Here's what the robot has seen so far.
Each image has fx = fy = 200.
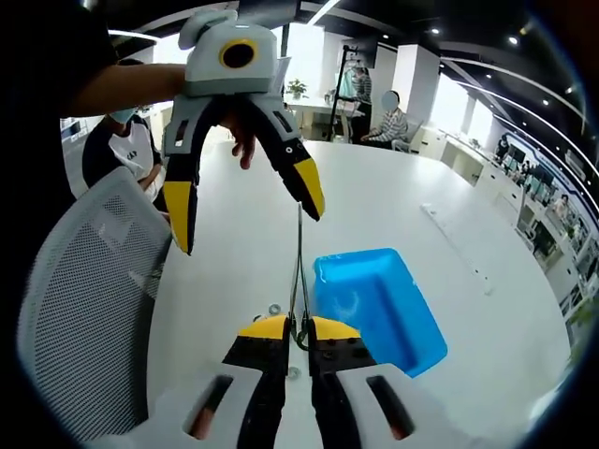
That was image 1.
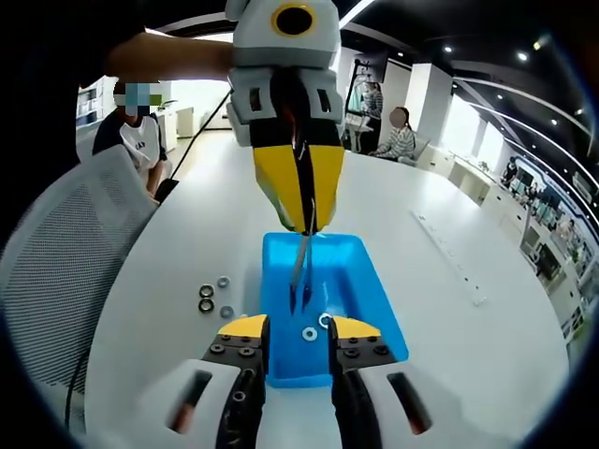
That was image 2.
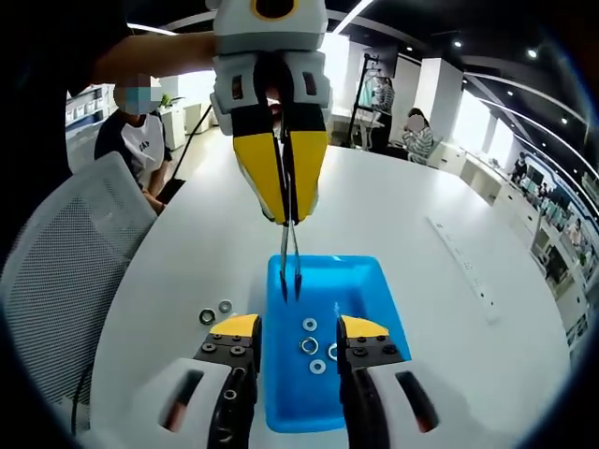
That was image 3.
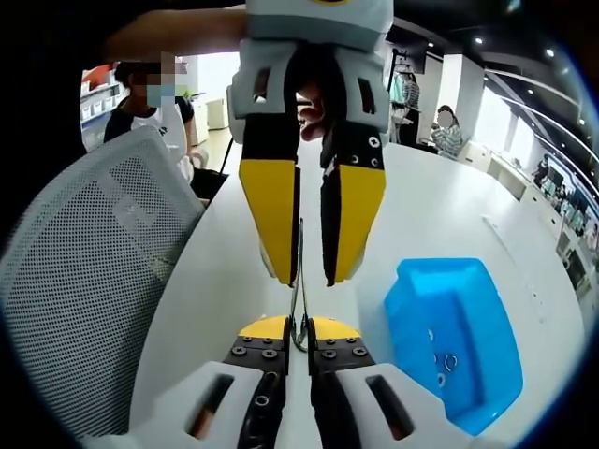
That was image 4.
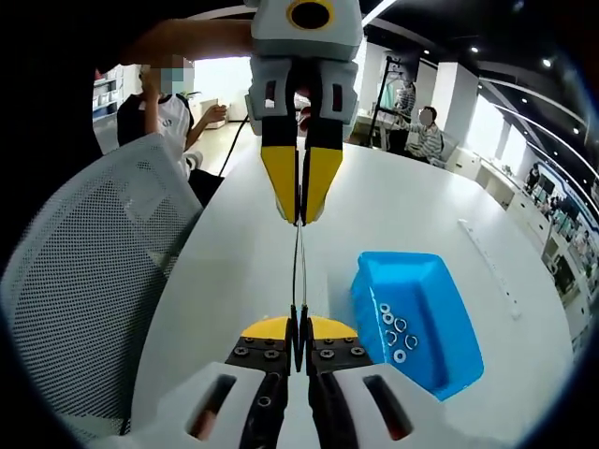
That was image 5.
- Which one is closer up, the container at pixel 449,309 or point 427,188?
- the container at pixel 449,309
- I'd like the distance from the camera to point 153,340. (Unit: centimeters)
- 13.5 cm
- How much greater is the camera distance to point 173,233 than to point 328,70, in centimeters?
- 14.0 cm
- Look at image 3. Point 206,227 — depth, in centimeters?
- 29.5 cm
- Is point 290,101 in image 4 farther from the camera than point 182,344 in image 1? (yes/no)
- no
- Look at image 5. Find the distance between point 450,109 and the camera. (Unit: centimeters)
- 252.7 cm
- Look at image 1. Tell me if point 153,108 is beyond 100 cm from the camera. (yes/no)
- yes
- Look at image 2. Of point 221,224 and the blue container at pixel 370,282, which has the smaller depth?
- the blue container at pixel 370,282
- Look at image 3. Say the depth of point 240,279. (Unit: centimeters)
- 23.2 cm
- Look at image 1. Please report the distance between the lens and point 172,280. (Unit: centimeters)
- 23.4 cm
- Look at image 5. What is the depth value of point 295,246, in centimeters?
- 26.7 cm
